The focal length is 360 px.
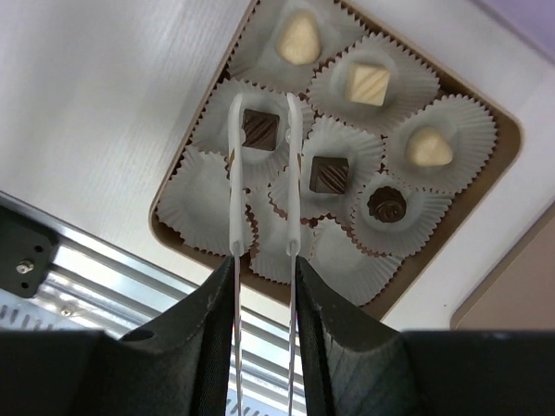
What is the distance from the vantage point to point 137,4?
0.24 m

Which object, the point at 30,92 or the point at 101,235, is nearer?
the point at 30,92

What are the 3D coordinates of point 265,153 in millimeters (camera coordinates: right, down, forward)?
(-9, -41, 271)

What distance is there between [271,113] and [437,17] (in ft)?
0.43

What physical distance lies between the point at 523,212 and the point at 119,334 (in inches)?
14.55

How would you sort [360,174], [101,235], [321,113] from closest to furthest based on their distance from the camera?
[321,113], [360,174], [101,235]

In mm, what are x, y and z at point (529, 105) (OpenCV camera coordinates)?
(187, -76, 271)

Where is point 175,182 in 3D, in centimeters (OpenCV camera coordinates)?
(-7.2, -1.8, 25.4)

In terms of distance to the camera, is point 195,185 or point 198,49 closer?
point 198,49

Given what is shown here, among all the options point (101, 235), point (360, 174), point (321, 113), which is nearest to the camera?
point (321, 113)

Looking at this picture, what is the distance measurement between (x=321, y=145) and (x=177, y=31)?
0.420ft

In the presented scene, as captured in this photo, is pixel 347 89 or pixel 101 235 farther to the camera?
pixel 101 235

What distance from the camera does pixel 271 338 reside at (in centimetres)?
34.0

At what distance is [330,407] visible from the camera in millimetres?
66

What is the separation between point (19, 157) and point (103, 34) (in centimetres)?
11.7

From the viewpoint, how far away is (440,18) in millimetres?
249

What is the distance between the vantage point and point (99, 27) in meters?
0.24

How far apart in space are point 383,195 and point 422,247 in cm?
4.8

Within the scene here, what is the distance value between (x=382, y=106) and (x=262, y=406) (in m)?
0.31

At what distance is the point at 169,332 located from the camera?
0.08 metres

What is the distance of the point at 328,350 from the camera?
68 millimetres

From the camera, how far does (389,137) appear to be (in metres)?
0.25

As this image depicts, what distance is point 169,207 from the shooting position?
0.842 ft
